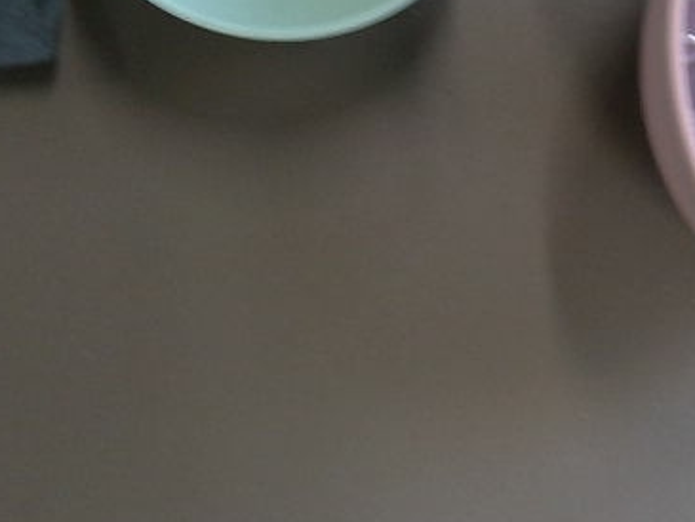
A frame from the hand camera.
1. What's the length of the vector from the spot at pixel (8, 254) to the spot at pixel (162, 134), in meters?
0.066 meters
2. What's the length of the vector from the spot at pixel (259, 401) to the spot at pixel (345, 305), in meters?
0.045 meters
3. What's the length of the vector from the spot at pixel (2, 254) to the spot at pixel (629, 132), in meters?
0.227 meters
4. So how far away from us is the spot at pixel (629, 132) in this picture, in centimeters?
31.9 centimeters
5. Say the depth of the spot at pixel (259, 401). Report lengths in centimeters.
31.7 centimeters
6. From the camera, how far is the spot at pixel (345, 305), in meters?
0.317 meters
